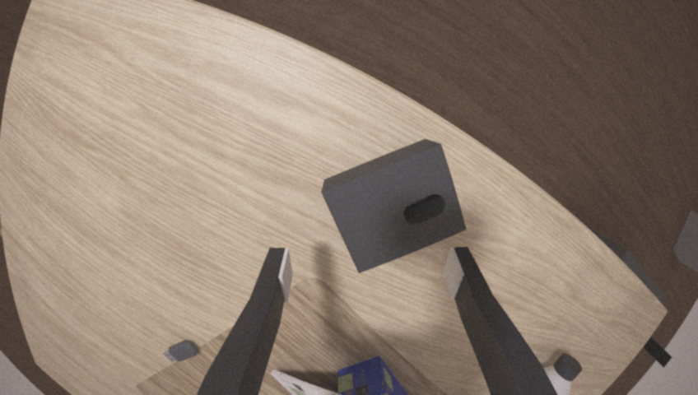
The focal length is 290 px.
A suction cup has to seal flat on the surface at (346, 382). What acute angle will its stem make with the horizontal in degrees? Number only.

0

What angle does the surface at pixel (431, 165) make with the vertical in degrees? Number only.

90

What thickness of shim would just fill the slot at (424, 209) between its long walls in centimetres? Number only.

1.2

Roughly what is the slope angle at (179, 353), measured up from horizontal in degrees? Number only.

2

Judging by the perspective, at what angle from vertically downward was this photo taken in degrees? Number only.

16

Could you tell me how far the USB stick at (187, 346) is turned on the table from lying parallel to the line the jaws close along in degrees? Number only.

32

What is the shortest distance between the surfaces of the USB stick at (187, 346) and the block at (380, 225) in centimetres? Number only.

16.5

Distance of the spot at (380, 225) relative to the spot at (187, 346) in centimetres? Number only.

19.6

